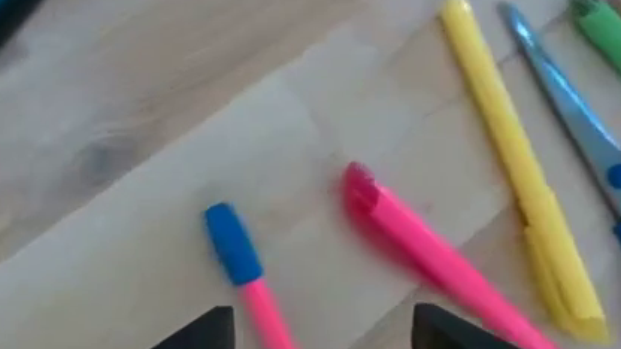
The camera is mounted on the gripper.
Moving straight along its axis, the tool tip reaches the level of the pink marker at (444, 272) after 5.4 cm.
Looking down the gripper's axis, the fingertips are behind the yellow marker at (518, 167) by 7.6 cm.
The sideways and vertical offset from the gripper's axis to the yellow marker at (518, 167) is 7.4 cm to the right and 2.2 cm up.
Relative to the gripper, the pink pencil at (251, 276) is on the left.
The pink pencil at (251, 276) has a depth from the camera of 14.8 cm.
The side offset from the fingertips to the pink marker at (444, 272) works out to 4.4 cm to the right.
